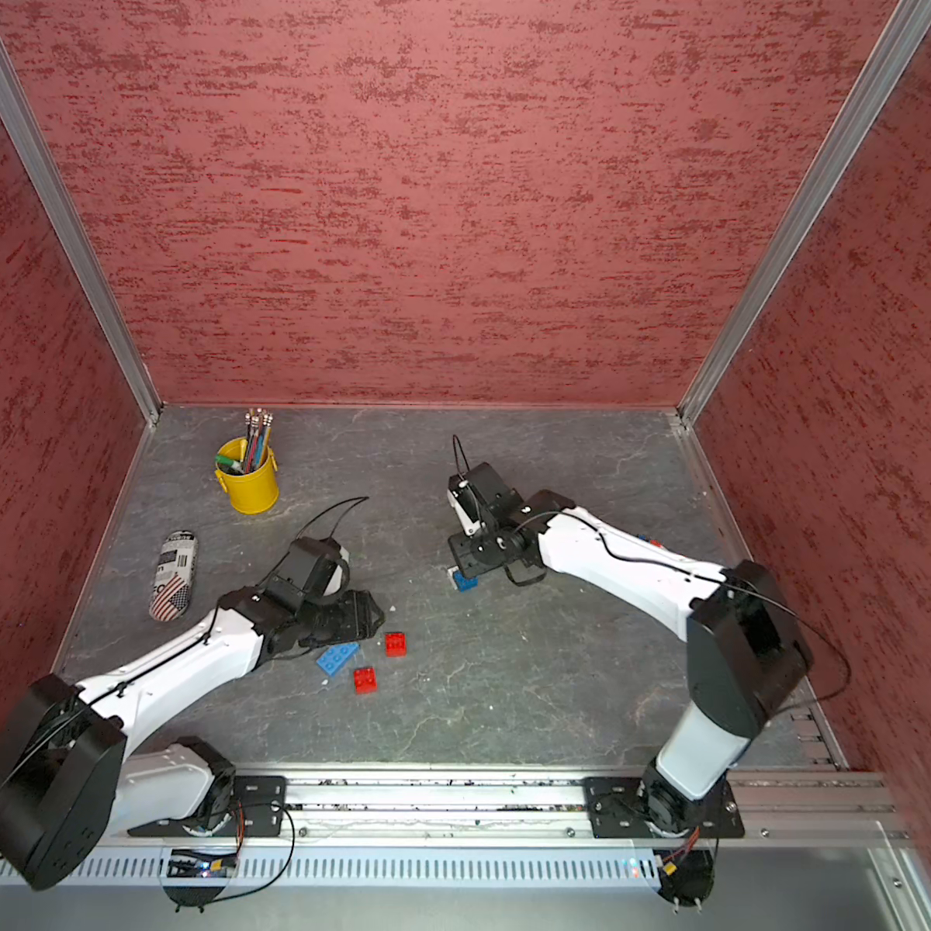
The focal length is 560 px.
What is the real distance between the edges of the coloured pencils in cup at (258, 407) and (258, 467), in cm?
10.9
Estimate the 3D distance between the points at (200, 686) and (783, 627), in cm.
52.7
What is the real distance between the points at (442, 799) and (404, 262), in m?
0.84
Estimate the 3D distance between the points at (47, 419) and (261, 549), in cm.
40.5
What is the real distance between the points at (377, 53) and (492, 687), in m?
0.91
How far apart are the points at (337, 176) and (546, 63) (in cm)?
32.9
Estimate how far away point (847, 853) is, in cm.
76.3
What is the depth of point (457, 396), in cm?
125.2
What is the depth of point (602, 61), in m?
0.76
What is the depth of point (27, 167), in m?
0.85
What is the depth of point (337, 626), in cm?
75.7
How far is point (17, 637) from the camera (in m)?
0.83
